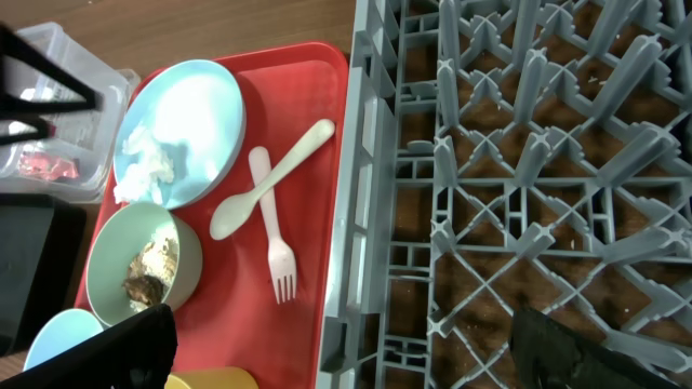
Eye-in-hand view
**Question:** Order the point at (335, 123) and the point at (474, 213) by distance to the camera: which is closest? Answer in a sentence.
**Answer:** The point at (474, 213) is closer to the camera.

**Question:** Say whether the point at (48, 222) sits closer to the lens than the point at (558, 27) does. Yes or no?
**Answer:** no

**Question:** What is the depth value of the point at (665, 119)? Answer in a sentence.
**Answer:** The point at (665, 119) sits about 245 millimetres away.

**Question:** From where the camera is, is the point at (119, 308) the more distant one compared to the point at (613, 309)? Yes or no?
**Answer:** yes

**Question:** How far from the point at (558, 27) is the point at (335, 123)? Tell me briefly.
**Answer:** Estimated: 200 millimetres.

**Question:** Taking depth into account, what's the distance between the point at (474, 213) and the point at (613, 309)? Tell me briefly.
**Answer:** Approximately 106 millimetres.

